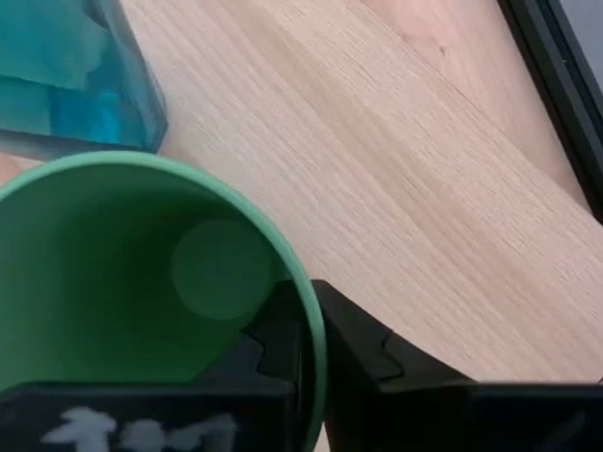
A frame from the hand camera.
**Between point 225,133 and point 102,80, which is nearer the lens? Tell me briefly.**
Point 102,80, I think.

**What is the distance between the camera and point 371,293, in centimetres? A rough figure will do. Tell me briefly.**
Close to 21 centimetres.

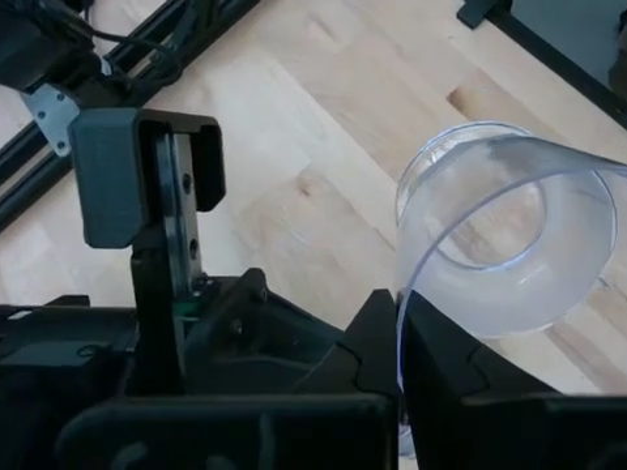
**Between point 28,149 and point 379,242, which is nearer the lens? Tell me briefly.**
Point 379,242, I think.

**What is the distance between the camera and point 324,156, in centimetres? A rough figure will do. Tell me briefly.**
Close to 44 centimetres.

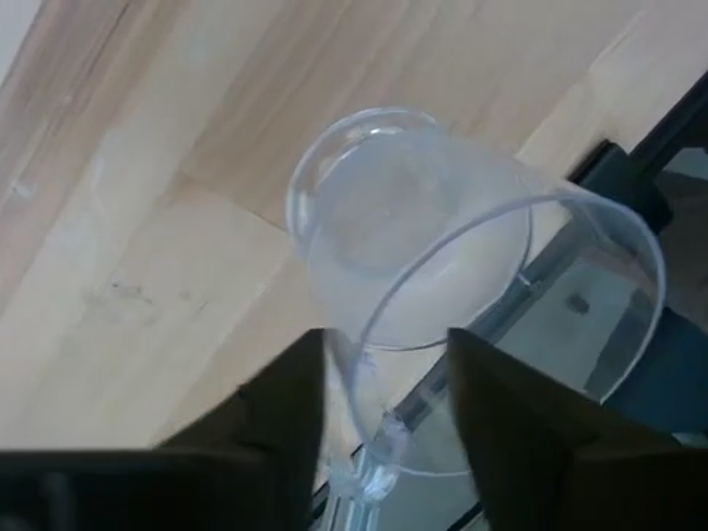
**Between point 83,303 and point 33,114, which is nearer the lens? Tell me briefly.**
Point 33,114, I think.

**What is the distance between the camera and point 351,444, in centimetres? A rough figure will do. Tell me briefly.**
Close to 22 centimetres.

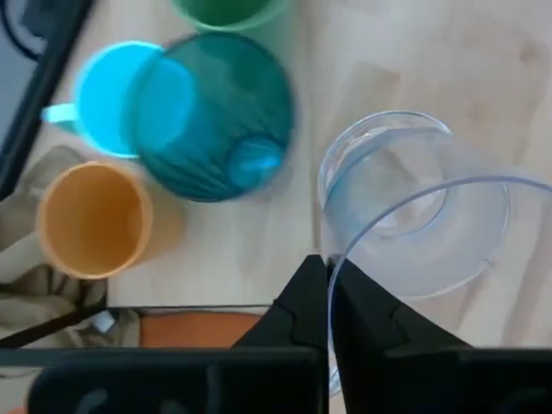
**Between point 415,260 and point 37,242, which is nearer the lens? Tell me briefly.**
Point 415,260, I think.

**What is the distance between the camera and point 23,144, in centimetres? A rough figure will do. Tell me briefly.**
Close to 42 centimetres.

